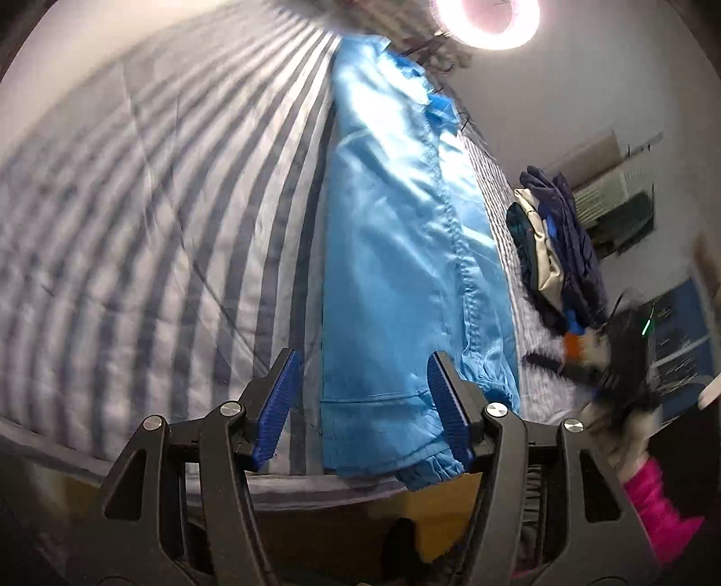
Check which of the point at (255, 299) and the point at (372, 519) is farther from the camera.
A: the point at (255, 299)
B: the point at (372, 519)
B

what depth is the point at (472, 97) at
A: 1499 millimetres
B: 846 millimetres
A

depth of the point at (313, 131)
A: 499 millimetres
B: 258 millimetres
B

What's the length of the vector from the point at (599, 245) to the point at (372, 519)?
A: 1476 millimetres
B: 340 millimetres
C: 3077 millimetres
D: 708 millimetres
C

Please report the distance between the lens and the point at (187, 402).
A: 118 millimetres
B: 177 millimetres
C: 79 millimetres
A

What's the camera's distance to the point at (599, 245)?
A: 4461 millimetres
B: 9597 millimetres
C: 2074 millimetres
C

